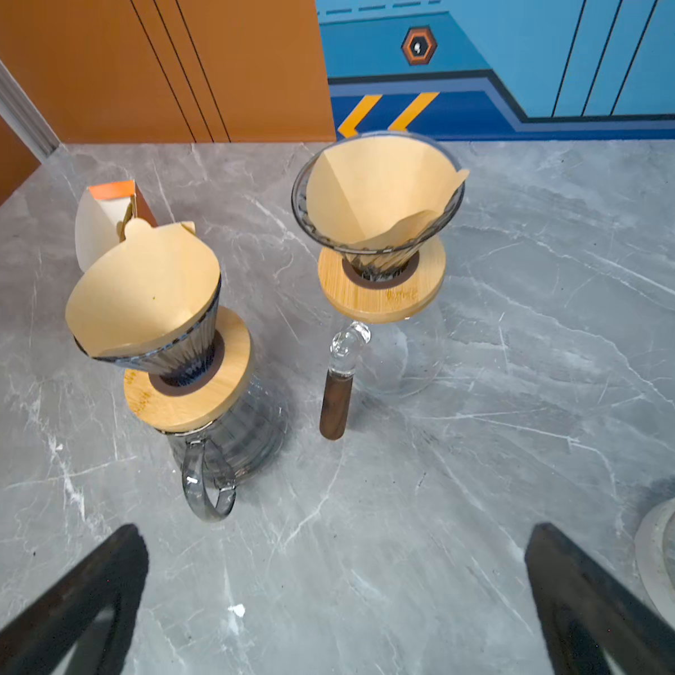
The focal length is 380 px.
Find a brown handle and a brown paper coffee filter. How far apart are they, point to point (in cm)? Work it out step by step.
Brown handle: pixel (337, 385), depth ≈ 28.5 cm
Brown paper coffee filter: pixel (145, 289), depth ≈ 27.5 cm
Gap in the image plane ≈ 15.4 cm
Depth gap = 28.5 - 27.5 = 1.0 cm
Distance = √(gap in the image plane² + depth gap²) = √(15.4² + 1.0²) = 15.4 cm
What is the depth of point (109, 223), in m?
0.431
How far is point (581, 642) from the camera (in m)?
0.080
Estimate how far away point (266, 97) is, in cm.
61.2
